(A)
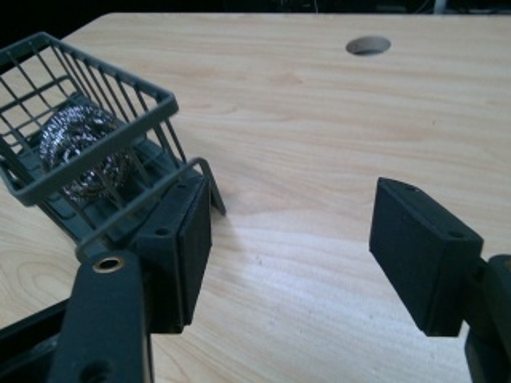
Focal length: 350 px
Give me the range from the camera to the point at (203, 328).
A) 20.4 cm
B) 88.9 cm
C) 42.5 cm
A
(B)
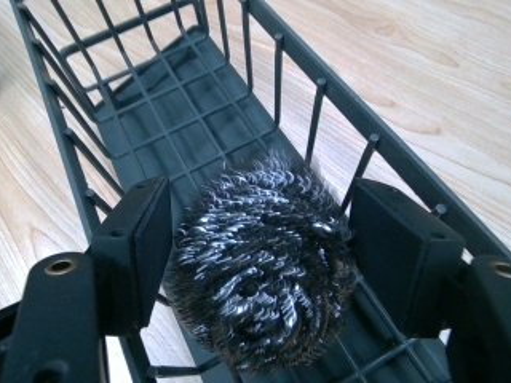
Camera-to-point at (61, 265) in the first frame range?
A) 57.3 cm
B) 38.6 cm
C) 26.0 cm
C
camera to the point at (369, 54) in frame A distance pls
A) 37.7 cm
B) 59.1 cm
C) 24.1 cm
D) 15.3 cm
A
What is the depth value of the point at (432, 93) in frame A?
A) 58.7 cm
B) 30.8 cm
B
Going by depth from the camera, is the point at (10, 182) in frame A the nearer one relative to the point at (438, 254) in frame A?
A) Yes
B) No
B
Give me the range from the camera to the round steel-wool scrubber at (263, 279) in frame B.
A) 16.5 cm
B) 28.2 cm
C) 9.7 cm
C
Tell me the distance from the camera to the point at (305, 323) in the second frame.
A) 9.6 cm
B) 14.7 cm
A
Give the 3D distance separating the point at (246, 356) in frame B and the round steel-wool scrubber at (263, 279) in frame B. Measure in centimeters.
2.2 cm.
